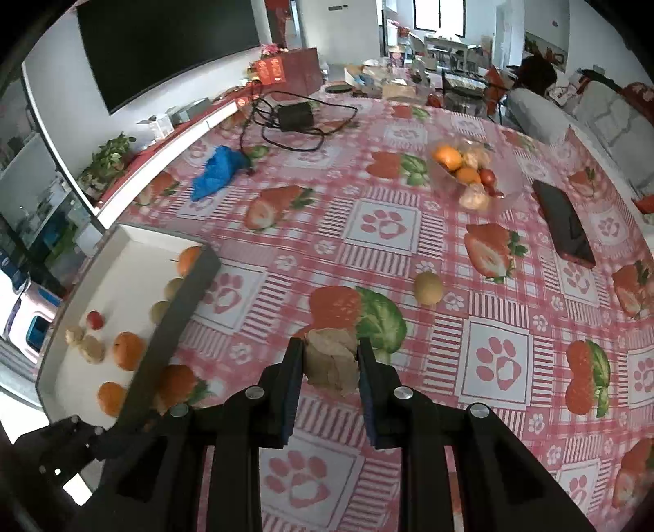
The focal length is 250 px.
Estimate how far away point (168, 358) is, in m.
0.188
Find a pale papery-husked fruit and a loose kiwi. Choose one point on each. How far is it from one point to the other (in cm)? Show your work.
Pale papery-husked fruit: pixel (331, 360), depth ~ 10.4 cm
Loose kiwi: pixel (428, 288), depth ~ 18.5 cm
Offset across the image ~ 8.1 cm
Depth offset = 18.5 - 10.4 = 8.1 cm
Distance = sqrt(offset across the image**2 + depth offset**2) = sqrt(8.1**2 + 8.1**2) = 11.5 cm
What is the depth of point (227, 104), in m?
1.647
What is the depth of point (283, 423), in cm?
6.8
